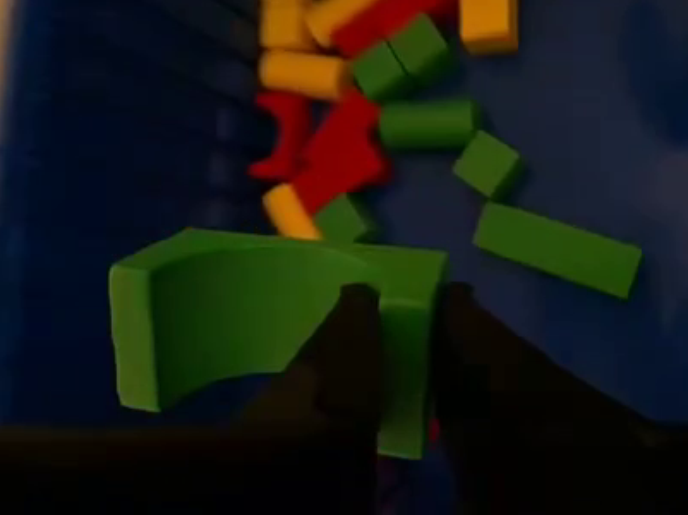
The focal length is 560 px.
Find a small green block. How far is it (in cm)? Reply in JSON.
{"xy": [419, 45], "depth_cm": 35.4}
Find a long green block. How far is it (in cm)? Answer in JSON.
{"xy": [424, 126], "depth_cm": 34.9}
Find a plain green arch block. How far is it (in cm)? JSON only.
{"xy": [222, 294], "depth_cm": 11.6}
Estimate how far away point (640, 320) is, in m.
0.307
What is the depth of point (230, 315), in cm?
11.8
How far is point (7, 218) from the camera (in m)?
0.251
